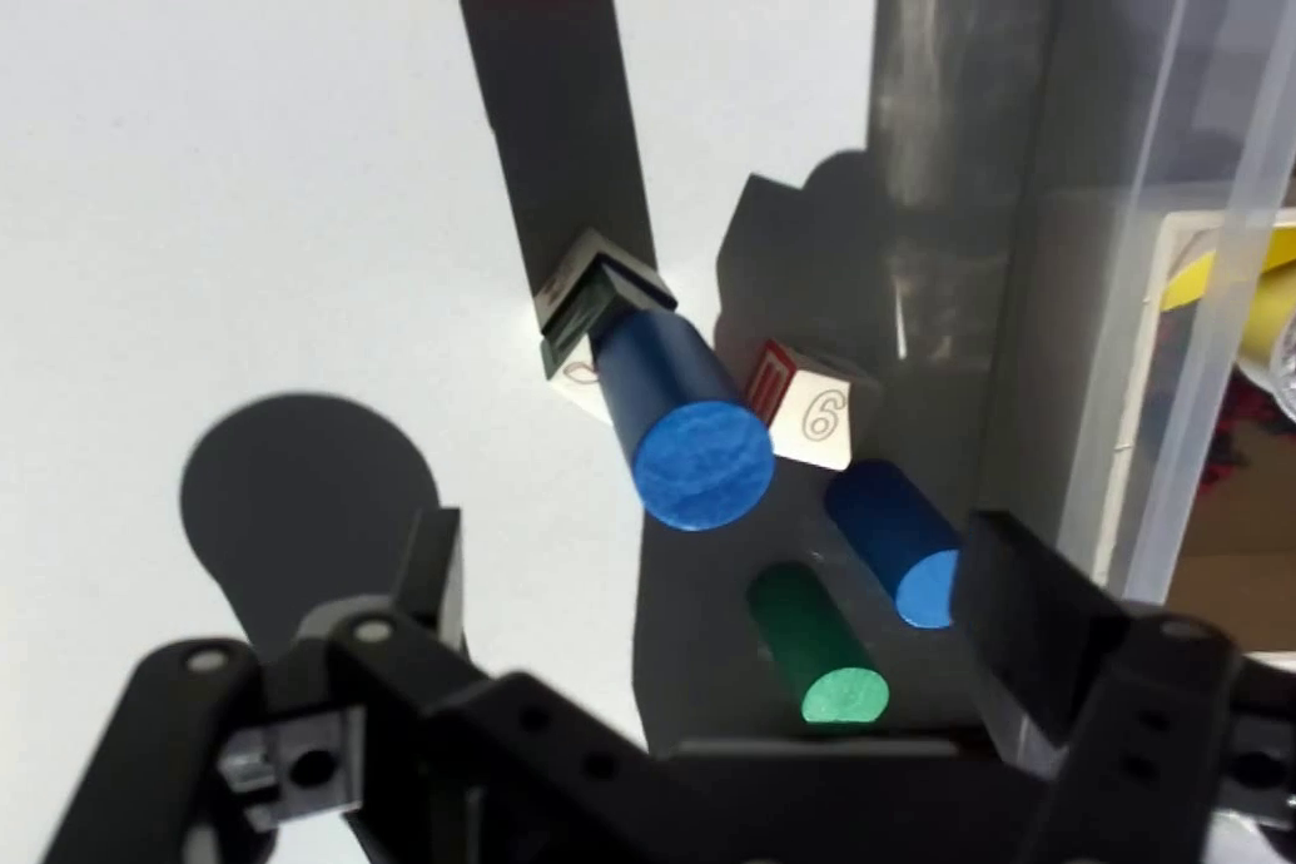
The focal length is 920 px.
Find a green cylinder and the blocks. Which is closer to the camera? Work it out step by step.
Green cylinder: at (818, 644), depth ≈ 30.5 cm
Blocks: at (585, 308), depth ≈ 24.8 cm
Depths: 24.8 < 30.5
Answer: blocks
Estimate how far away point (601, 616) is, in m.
0.35
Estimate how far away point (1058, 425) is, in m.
0.27
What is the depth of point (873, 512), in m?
0.30
